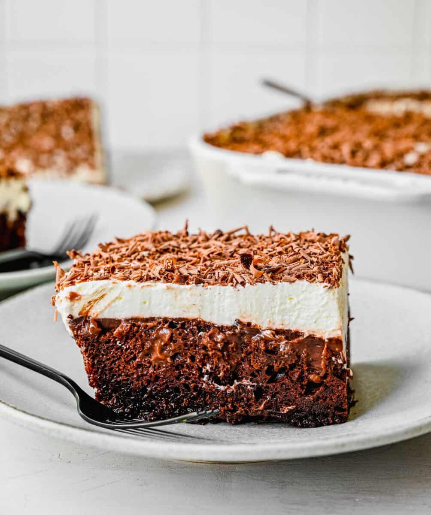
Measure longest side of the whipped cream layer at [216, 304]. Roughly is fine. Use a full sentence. At its longest, the whipped cream layer at [216, 304] measures roughly 83 millimeters.
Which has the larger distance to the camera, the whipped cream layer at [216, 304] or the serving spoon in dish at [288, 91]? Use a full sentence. Given the whipped cream layer at [216, 304] and the serving spoon in dish at [288, 91], the farther one from the lens is the serving spoon in dish.
